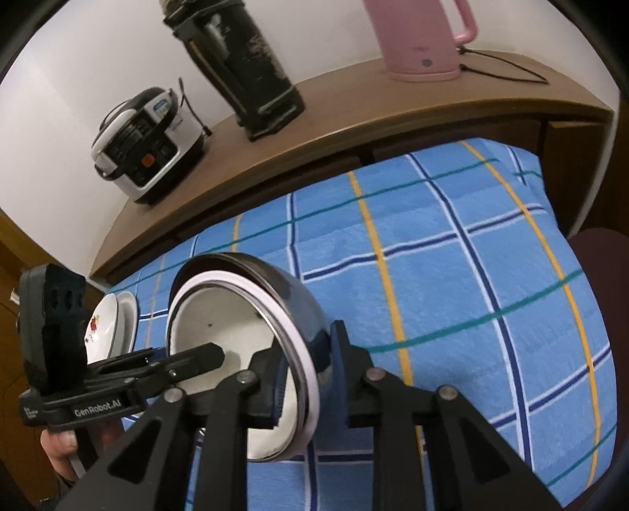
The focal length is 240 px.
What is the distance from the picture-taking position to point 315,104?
345mm

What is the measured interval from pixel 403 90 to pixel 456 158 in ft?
0.508

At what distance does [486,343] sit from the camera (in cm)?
13.1

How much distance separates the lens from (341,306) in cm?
19.6

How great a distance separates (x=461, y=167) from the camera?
21.2 cm

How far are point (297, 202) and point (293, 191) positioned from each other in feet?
0.170

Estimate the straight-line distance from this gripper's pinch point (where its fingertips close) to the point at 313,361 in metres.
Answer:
0.036

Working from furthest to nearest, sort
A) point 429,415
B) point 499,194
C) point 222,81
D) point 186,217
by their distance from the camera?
1. point 186,217
2. point 222,81
3. point 499,194
4. point 429,415

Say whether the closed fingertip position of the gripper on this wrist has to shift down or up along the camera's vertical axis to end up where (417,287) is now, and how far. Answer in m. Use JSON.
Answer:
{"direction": "up", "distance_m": 0.022}

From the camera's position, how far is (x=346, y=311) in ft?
0.630

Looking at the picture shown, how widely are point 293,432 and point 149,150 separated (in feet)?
1.503

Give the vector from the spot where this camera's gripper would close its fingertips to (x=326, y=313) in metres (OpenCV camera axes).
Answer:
(0.015, 0.001, 0.069)

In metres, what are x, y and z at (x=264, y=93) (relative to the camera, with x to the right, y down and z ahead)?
(-0.063, -0.261, 0.284)

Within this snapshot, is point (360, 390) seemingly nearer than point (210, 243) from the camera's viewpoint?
Yes

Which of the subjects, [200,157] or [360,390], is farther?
[200,157]

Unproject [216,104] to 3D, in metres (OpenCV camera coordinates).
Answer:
(-0.253, -0.460, 0.522)

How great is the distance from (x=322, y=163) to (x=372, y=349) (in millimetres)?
242

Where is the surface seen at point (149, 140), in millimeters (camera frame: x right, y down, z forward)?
(-277, -226, 310)

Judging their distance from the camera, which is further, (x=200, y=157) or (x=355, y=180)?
(x=200, y=157)

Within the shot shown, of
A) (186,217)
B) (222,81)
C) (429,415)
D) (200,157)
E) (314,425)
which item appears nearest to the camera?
(429,415)

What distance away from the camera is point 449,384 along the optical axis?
13.0 centimetres

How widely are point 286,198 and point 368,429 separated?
27.0 centimetres

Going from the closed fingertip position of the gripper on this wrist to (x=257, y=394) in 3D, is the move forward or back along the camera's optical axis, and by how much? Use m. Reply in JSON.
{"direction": "back", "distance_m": 0.057}

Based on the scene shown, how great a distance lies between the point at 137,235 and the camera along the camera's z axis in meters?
0.374

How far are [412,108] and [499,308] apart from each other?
252 mm

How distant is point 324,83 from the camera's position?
0.410 meters

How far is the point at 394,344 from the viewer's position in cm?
16.3
